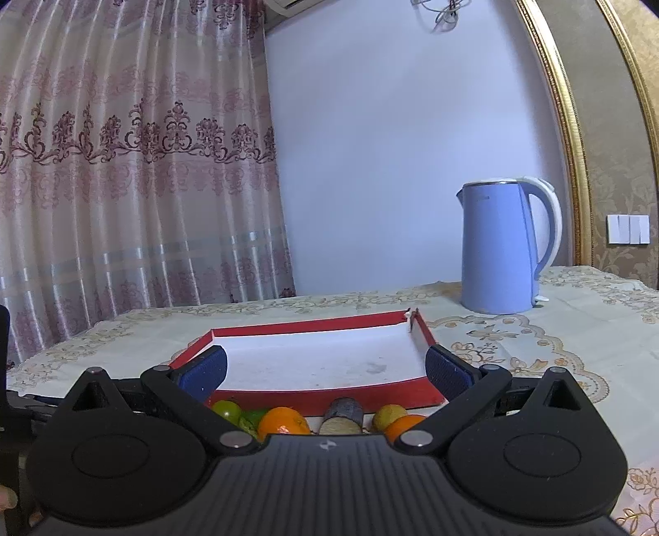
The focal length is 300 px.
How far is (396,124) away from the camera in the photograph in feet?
3.54

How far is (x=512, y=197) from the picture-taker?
438mm

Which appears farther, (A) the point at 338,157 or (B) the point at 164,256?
(A) the point at 338,157

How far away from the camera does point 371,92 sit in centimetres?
110.2

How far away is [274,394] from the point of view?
0.877 ft

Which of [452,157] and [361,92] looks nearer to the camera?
[452,157]

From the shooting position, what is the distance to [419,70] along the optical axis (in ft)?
3.18

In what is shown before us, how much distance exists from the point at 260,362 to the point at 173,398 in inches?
13.95

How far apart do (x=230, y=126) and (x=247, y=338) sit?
1155mm

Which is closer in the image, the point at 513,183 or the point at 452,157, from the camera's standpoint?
the point at 513,183

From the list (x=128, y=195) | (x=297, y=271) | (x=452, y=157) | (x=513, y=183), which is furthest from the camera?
(x=297, y=271)

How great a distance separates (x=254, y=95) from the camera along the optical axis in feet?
4.38

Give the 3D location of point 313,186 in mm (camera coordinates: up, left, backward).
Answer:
(395, 59, -1346)

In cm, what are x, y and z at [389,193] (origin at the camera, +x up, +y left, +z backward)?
(31.6, -24.4, -116.9)

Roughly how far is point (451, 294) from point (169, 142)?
42.36 inches

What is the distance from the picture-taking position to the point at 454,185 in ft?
3.36

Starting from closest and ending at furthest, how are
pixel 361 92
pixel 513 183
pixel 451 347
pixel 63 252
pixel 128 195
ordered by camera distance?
pixel 451 347 < pixel 513 183 < pixel 63 252 < pixel 128 195 < pixel 361 92

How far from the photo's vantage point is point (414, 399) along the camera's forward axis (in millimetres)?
261

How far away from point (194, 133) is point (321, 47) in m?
0.72

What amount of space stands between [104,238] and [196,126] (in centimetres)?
56.6

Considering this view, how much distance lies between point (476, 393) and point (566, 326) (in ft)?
1.41

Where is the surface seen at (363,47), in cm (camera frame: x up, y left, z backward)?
(98.0, -15.9, -106.6)

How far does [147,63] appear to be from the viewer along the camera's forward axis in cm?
85.2
